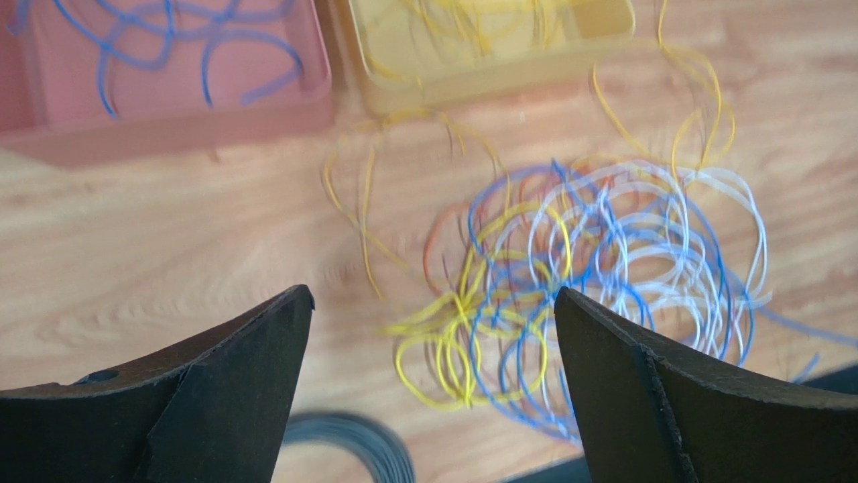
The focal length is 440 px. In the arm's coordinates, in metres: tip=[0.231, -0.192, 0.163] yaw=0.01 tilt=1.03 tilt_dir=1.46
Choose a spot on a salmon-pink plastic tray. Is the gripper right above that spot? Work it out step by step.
Salmon-pink plastic tray: at (43, 86)
Going straight down, the gripper lands at: (393, 304)
Offset right in the image ≈ -0.222 m
Offset up in the image ≈ 0.132 m
Image right, in the arm's axes = (cos(yaw), sin(yaw)) = (cos(0.01), sin(0.01)) = (1.000, 0.010)
Image up, in the arm's axes = (-sin(yaw), cos(yaw)) = (-0.010, 1.000)
Move = offset right · image right + offset up · image up = -0.222 · (1.000, 0.010) + 0.132 · (-0.010, 1.000) = (-0.223, 0.130) m
New position = tip + move = (0.231, -0.192) + (-0.223, 0.130) = (0.008, -0.062) m
Length of the move = √((-0.223)² + 0.130²) = 0.258 m
Lined up (within 0.02 m)? 0.258 ≥ 0.02, so no
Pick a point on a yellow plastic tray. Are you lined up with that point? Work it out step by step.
Yellow plastic tray: at (427, 59)
Going straight down, the gripper lands at: (393, 304)
Offset right in the image ≈ 0.020 m
Offset up in the image ≈ 0.177 m
Image right, in the arm's axes = (cos(yaw), sin(yaw)) = (cos(0.01), sin(0.01)) = (1.000, 0.010)
Image up, in the arm's axes = (-sin(yaw), cos(yaw)) = (-0.010, 1.000)
Move = offset right · image right + offset up · image up = 0.020 · (1.000, 0.010) + 0.177 · (-0.010, 1.000) = (0.018, 0.177) m
New position = tip + move = (0.231, -0.192) + (0.018, 0.177) = (0.249, -0.015) m
Length of the move = √(0.018² + 0.177²) = 0.178 m
Lined up (within 0.02 m)? 0.178 ≥ 0.02, so no
